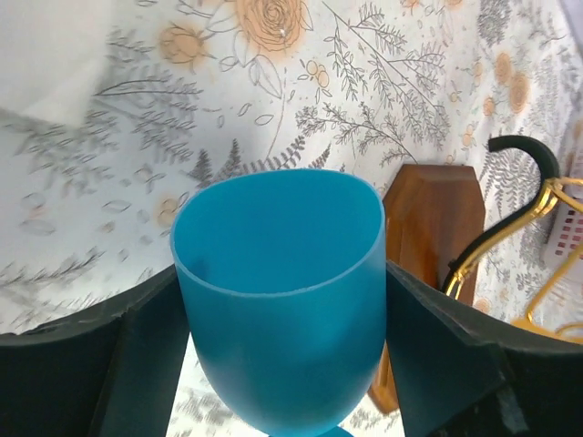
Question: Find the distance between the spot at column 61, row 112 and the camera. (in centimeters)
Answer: 13.8 cm

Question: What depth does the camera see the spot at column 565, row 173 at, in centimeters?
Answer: 45.3 cm

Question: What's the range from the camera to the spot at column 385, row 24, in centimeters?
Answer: 23.8 cm

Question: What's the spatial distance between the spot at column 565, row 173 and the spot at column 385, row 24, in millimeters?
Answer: 367 mm

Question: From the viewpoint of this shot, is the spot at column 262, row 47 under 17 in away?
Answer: Yes

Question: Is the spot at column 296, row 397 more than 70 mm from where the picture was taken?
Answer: Yes

